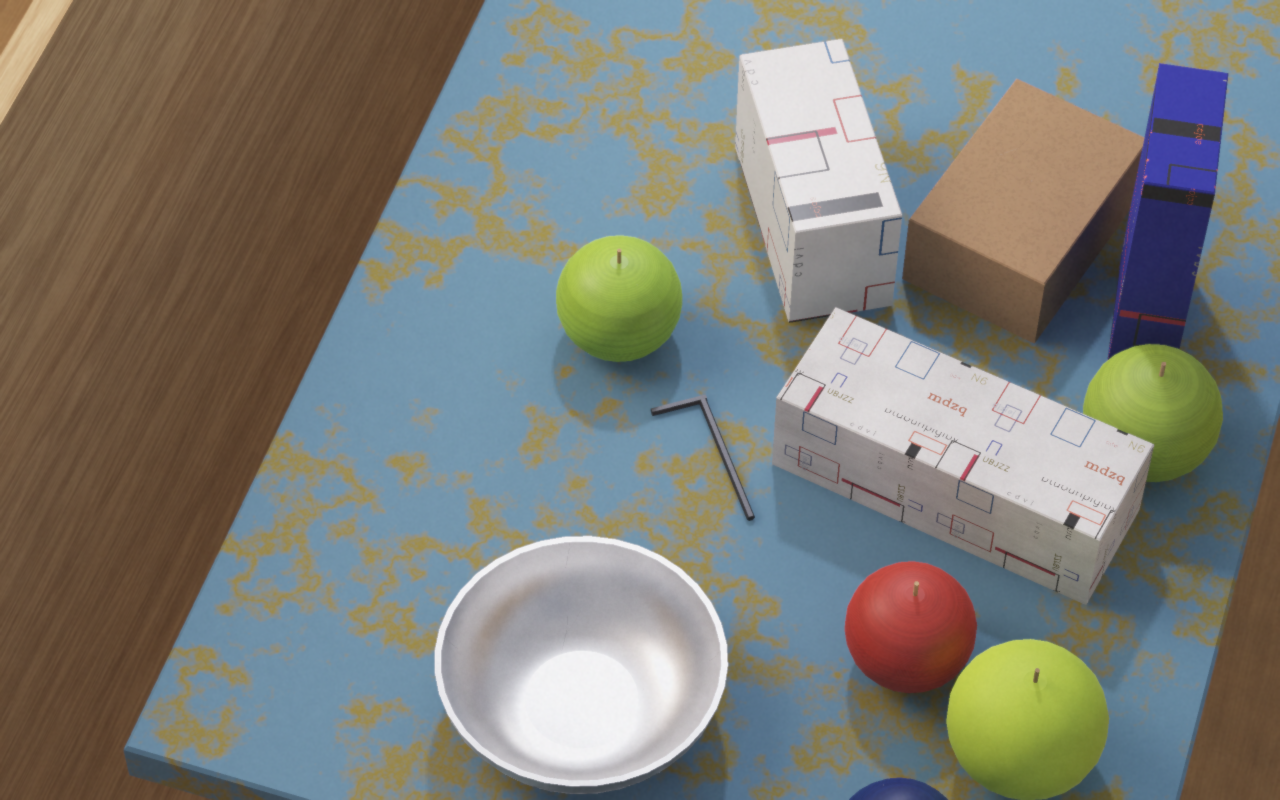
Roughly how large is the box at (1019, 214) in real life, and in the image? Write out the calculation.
Physical span ≈ 13.8 cm
Edges: (955, 304), (1092, 113)
Apparent span = √((1092 - 955)² + (304 - 113)²) = 235 px
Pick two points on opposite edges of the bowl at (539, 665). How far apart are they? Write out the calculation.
Physical span ≈ 14.9 cm
Edges: (435, 665), (726, 665)
Apparent span = 726 - 435 = 291 px
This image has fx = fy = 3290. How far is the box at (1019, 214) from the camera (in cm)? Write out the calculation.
Depth = focal length · physical span / apparent span = 3290 · 13.8 / 235 = 193.2 cm
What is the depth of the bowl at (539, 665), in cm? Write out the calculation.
Depth = focal length · physical span / apparent span = 3290 · 14.9 / 291 = 168.5 cm
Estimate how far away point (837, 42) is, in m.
1.880
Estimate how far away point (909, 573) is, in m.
1.690
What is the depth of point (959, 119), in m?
1.955
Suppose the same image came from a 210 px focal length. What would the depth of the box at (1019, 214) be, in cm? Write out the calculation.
Depth = focal length · physical span / apparent span = 210 · 13.8 / 235 = 12.3 cm
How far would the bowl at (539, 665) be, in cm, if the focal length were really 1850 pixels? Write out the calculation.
Depth = focal length · physical span / apparent span = 1850 · 14.9 / 291 = 94.7 cm
